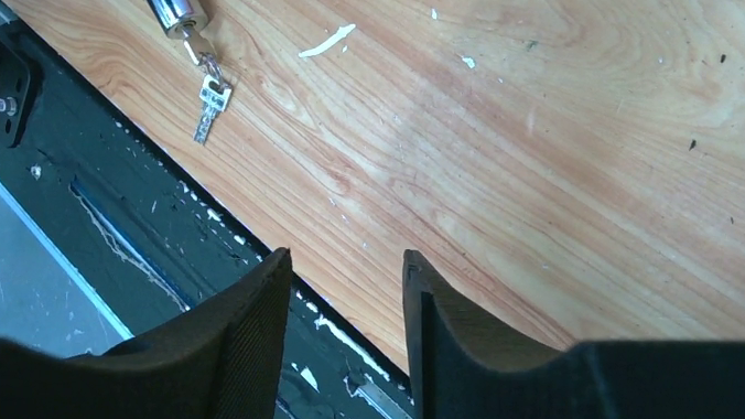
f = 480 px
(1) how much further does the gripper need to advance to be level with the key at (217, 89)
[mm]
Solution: 132
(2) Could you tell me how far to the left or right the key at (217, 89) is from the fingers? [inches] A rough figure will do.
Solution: left by 3
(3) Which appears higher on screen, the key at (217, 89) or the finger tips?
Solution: the key at (217, 89)
